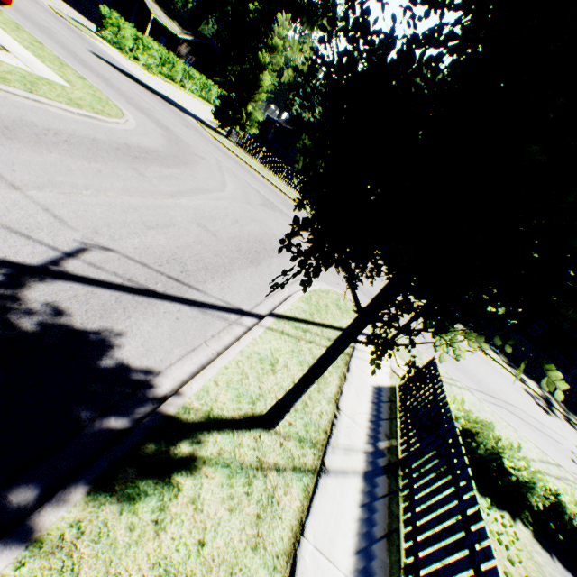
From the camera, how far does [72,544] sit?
214cm

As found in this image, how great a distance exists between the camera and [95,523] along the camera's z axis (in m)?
2.30

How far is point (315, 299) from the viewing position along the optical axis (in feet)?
27.6

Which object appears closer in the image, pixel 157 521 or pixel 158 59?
pixel 157 521

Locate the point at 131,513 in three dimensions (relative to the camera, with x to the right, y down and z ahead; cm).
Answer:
(-135, 192, 247)

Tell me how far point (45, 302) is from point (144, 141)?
30.8 feet

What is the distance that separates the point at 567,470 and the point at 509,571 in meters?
8.06

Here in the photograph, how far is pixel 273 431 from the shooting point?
3.99 m

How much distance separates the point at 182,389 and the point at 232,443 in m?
0.91

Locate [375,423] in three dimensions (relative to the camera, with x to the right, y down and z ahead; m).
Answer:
(1.67, 2.58, 5.53)

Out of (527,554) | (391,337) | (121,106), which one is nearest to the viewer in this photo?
(527,554)

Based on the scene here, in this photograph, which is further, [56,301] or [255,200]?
[255,200]

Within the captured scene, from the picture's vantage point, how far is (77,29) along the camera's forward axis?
21.9 m

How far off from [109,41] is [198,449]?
3577 cm

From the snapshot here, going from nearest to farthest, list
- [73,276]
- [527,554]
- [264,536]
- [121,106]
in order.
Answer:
[264,536] < [73,276] < [527,554] < [121,106]

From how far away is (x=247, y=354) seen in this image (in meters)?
4.88

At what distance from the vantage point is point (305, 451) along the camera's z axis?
4043 millimetres

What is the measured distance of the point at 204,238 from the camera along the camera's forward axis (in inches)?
296

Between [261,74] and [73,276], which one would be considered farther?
[261,74]

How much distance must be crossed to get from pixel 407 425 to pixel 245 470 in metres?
3.78

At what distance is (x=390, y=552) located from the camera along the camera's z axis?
11.9 feet

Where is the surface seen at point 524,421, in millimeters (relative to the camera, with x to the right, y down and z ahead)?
(9596, 5412, 11742)

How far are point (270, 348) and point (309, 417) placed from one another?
4.60 ft
